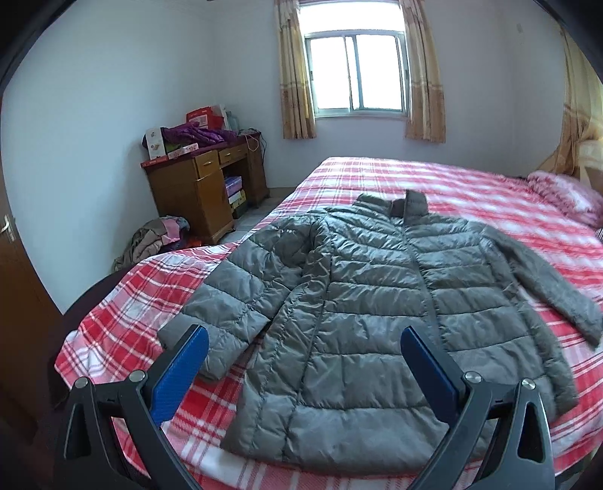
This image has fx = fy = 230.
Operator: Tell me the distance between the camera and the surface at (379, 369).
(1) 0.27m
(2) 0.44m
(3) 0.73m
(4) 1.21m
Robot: 1
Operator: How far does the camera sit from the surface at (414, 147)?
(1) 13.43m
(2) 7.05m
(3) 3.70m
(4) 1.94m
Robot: 4
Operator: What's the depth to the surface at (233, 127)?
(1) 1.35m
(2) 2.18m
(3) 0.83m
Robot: 2
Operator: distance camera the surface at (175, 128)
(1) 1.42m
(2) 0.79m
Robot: 1
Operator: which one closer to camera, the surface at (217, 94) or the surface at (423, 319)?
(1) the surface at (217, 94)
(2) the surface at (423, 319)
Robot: 2
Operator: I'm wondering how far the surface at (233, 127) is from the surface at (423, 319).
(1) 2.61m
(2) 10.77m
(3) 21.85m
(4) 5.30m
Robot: 1
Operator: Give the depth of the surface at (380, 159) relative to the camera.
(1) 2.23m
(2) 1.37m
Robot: 2
